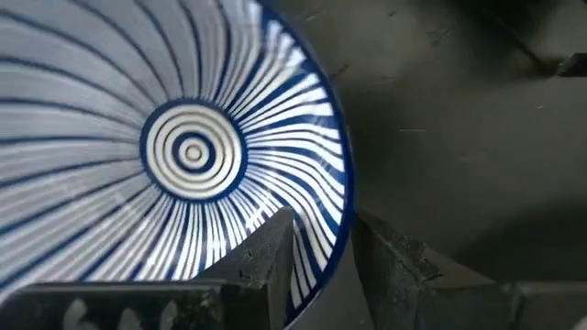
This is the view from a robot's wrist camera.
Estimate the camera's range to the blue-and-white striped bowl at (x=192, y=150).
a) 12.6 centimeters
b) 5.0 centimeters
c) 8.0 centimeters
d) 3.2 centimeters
a) 12.6 centimeters

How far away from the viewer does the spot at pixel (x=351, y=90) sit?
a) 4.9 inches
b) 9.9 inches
a) 4.9 inches

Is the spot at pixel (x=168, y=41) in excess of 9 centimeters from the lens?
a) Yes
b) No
a) Yes

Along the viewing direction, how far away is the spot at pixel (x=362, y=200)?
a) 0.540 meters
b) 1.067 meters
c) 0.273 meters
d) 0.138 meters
d) 0.138 meters

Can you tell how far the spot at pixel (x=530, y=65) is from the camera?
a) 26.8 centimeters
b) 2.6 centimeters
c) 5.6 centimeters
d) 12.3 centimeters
d) 12.3 centimeters

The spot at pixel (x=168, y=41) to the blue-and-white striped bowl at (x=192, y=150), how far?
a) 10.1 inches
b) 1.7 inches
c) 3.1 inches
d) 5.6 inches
b) 1.7 inches

